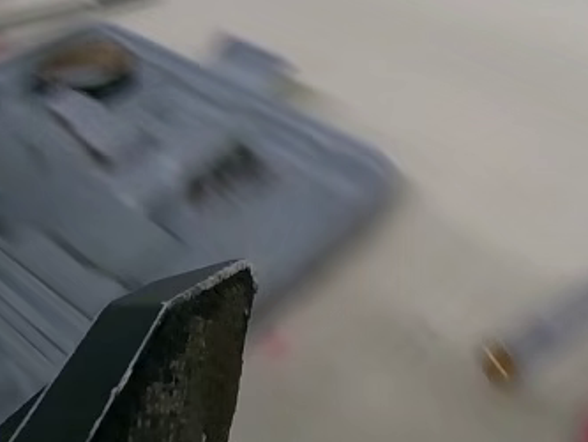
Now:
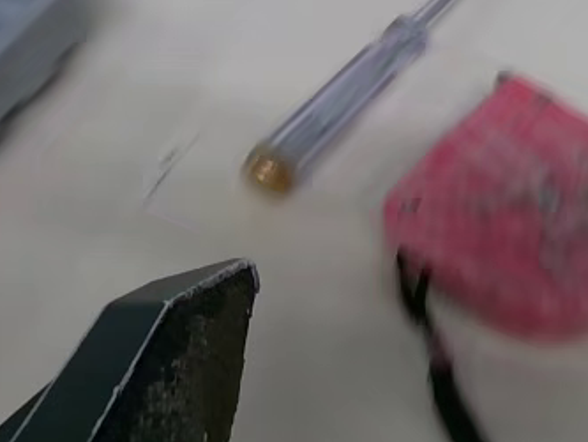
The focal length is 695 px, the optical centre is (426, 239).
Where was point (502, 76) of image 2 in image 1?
out of view
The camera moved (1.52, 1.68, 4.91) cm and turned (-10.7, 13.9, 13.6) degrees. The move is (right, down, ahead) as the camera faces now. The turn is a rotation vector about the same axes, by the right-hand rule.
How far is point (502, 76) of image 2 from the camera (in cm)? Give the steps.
In image 1: out of view, so can't triangulate
Depth: about 20.8 cm
